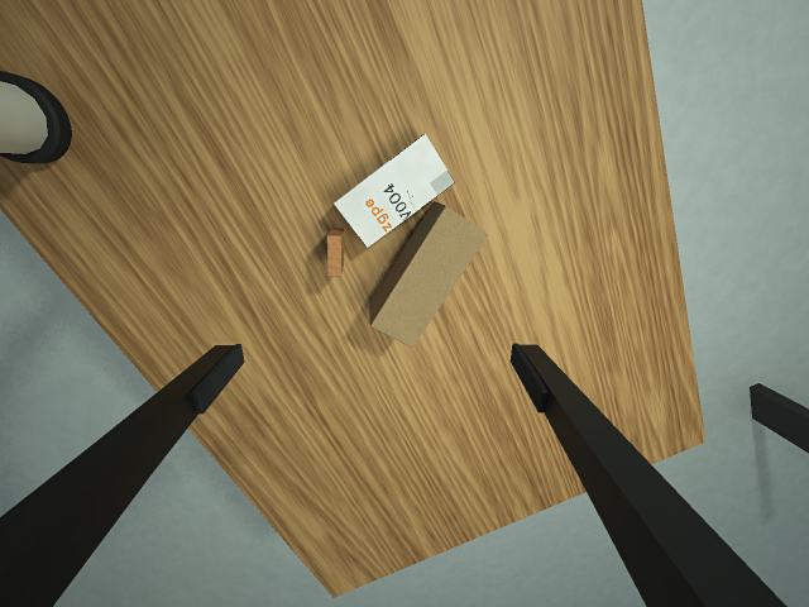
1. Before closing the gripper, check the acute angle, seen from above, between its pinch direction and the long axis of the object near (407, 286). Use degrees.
58°
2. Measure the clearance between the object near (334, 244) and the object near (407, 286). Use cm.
6.2cm
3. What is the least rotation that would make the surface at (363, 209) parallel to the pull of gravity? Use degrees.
90°
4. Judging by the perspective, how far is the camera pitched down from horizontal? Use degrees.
69°
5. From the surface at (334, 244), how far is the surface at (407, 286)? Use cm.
10.1cm
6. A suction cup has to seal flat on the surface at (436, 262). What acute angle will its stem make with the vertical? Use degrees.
0°
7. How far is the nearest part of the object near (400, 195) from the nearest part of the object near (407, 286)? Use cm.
0.9cm
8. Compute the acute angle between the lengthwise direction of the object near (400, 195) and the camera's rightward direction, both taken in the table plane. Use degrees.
35°
